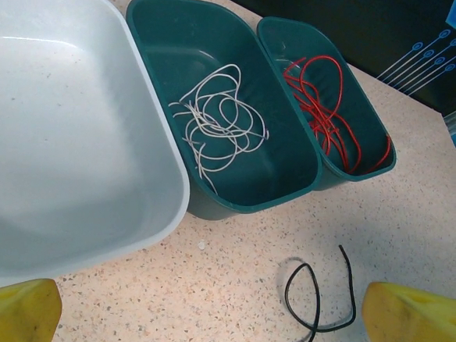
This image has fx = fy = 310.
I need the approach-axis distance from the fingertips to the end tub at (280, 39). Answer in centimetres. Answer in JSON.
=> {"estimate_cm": 42.9}
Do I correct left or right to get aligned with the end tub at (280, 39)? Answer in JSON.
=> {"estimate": "right"}
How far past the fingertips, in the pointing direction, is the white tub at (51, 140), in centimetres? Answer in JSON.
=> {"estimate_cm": 18.3}
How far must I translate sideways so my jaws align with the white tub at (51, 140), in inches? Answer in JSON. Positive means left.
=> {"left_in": 5.5}
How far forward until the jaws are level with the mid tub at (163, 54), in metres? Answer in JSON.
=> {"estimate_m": 0.330}
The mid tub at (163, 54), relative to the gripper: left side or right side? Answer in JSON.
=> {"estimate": "left"}
